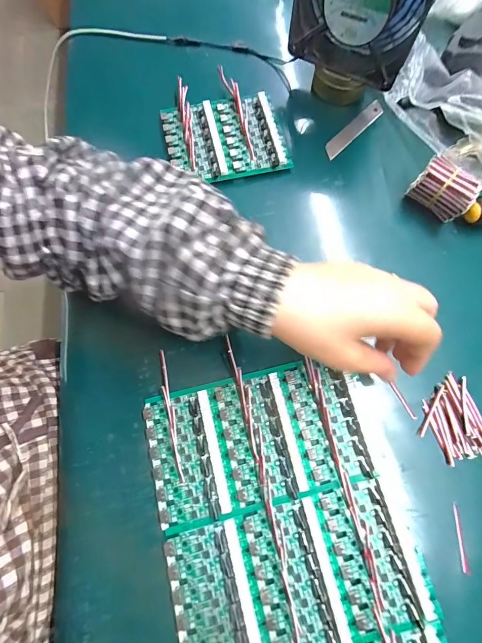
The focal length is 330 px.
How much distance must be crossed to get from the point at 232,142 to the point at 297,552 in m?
0.388

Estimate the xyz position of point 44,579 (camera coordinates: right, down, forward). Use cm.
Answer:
(-16.4, 21.6, 28.0)

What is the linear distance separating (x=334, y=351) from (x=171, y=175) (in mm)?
176

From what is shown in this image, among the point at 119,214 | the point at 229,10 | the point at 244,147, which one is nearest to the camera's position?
the point at 119,214

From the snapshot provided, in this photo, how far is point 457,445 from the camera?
10.89 inches

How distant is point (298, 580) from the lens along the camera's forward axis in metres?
0.252

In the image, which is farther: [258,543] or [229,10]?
[229,10]

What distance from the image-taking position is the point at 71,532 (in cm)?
26.2

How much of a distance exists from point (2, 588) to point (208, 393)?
7.38 inches

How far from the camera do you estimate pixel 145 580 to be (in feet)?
0.830

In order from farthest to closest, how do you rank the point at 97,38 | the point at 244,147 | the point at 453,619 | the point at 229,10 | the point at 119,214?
the point at 229,10 > the point at 97,38 > the point at 244,147 > the point at 453,619 > the point at 119,214

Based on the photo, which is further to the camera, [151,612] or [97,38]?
[97,38]

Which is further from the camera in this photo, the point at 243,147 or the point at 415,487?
the point at 243,147

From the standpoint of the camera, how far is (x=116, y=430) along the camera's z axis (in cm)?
28.7

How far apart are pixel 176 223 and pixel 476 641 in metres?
0.360

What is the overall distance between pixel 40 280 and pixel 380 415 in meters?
1.145

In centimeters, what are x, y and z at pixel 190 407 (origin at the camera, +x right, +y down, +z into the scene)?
(-4.4, 7.4, 28.8)

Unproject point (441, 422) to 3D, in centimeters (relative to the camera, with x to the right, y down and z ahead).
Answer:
(16.9, 8.5, 28.2)

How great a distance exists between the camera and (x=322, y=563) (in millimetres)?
252

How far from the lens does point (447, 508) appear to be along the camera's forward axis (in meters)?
0.268

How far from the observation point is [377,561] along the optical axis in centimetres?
25.4

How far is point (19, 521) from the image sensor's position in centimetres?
25.7

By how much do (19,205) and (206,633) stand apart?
326mm
